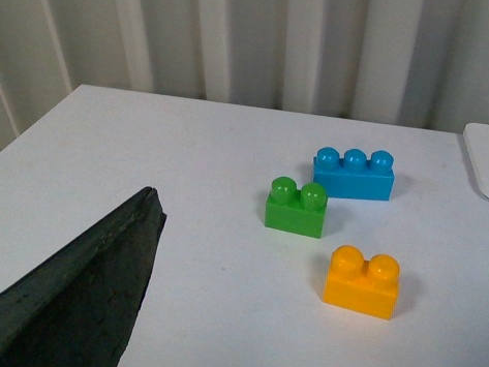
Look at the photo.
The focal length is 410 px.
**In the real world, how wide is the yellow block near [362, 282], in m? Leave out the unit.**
0.062

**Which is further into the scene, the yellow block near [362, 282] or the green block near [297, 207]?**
green block

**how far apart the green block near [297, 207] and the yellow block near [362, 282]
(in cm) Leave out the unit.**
10.7

